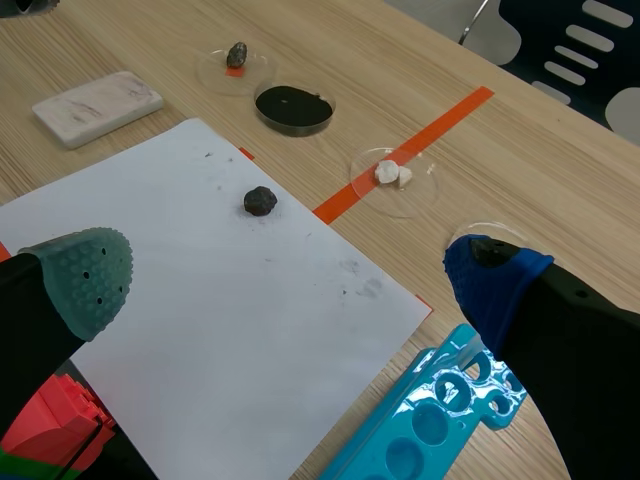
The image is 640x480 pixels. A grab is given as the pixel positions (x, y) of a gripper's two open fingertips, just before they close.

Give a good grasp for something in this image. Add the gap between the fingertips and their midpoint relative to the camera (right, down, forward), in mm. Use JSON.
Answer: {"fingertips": [[263, 176], [265, 236]], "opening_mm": 67, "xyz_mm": [-55, -30, 349]}

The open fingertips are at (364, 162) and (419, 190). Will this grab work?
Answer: Yes

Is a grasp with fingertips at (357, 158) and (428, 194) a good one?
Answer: Yes

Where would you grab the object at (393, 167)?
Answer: [[361, 186], [418, 168]]

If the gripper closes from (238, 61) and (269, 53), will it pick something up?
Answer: No

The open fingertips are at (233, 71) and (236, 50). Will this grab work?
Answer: Yes

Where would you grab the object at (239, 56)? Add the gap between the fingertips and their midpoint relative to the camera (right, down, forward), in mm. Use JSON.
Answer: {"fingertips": [[223, 67], [254, 57]], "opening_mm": 42, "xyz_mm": [-102, -205, 455]}

